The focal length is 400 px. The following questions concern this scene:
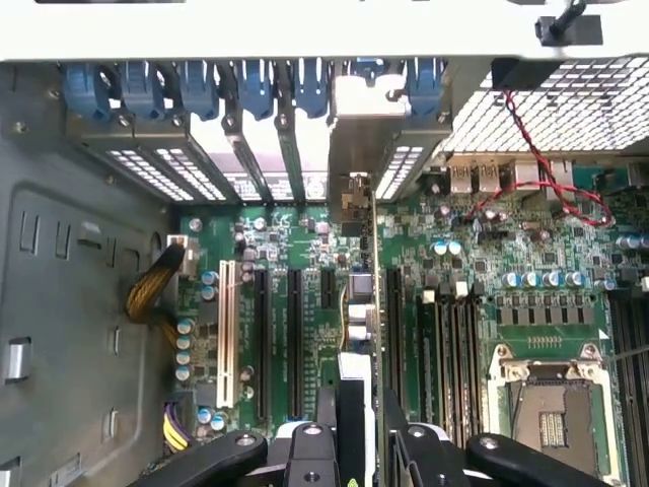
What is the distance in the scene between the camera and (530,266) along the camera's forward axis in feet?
0.842

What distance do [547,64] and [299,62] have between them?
8.1 centimetres

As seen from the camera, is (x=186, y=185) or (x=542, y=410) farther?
(x=542, y=410)

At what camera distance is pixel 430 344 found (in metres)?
0.234

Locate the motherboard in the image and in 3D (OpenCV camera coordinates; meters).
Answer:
(507, 233), at (0.115, -0.009, 0.249)

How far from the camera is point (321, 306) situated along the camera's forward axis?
243mm

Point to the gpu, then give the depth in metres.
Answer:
(352, 391), 0.131 metres

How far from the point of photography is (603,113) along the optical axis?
18.4 centimetres

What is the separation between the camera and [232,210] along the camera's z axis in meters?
0.261

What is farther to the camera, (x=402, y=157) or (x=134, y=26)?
(x=402, y=157)

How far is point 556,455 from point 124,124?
0.291m

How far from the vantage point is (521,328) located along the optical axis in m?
0.251

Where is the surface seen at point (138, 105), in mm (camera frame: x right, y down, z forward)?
(-67, -51, 142)

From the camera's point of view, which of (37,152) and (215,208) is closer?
(37,152)

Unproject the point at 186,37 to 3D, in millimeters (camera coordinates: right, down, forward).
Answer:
(-39, -60, 113)

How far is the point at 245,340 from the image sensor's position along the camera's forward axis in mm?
249

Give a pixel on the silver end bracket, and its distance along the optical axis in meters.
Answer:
(367, 128), 0.155 meters

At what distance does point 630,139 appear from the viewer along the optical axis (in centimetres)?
21.7

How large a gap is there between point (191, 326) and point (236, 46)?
177 mm

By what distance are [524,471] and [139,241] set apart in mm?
204
